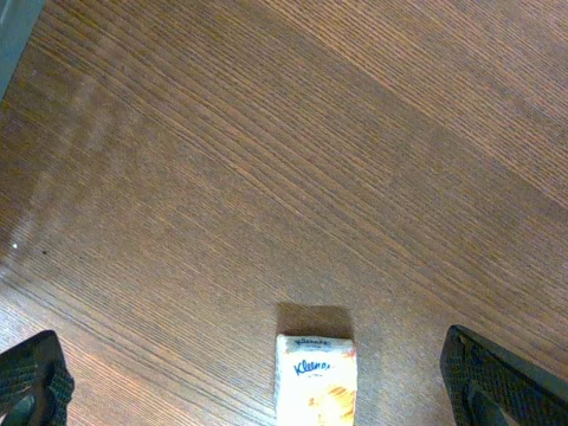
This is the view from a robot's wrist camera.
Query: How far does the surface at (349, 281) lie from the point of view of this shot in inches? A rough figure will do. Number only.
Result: 11
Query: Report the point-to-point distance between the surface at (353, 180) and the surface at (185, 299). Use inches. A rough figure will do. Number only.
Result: 6
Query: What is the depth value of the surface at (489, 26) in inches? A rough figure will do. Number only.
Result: 10
